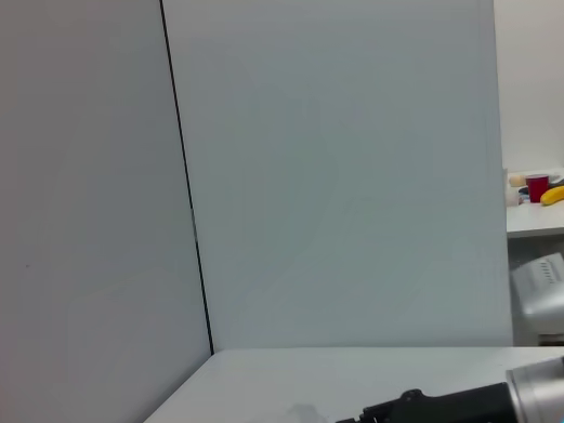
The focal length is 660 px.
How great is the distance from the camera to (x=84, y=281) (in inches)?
25.41

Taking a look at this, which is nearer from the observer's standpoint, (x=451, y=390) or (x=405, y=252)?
(x=451, y=390)

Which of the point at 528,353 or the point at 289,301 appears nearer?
the point at 528,353

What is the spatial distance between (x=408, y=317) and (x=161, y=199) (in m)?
0.344

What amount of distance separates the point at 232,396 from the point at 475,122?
0.425 metres

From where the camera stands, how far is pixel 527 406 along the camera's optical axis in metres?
0.463

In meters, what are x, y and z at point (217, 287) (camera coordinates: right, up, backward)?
(-0.088, -0.103, -0.895)

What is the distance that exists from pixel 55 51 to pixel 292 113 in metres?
0.299

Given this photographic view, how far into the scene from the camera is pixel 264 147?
84.0 centimetres

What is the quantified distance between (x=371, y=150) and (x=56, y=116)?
0.369m

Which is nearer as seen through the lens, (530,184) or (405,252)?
(405,252)

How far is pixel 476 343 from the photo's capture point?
823 mm

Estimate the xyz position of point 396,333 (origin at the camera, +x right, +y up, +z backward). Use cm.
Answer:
(14.8, -15.8, -84.7)

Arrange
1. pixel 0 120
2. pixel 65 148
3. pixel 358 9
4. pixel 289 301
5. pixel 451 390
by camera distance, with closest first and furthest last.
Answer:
pixel 0 120 → pixel 65 148 → pixel 451 390 → pixel 358 9 → pixel 289 301

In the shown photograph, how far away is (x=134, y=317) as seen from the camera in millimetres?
728

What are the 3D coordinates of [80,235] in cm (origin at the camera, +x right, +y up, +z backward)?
(-19.5, -2.3, -64.4)

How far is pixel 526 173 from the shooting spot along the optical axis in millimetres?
2414

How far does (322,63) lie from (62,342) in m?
0.435

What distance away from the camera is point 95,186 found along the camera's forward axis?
2.211 feet

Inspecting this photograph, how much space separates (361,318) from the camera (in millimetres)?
855

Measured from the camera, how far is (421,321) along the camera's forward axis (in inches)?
32.89

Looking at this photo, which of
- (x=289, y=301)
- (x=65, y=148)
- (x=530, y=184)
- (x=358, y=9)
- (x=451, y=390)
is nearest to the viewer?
(x=65, y=148)

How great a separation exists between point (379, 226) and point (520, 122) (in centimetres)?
175.8
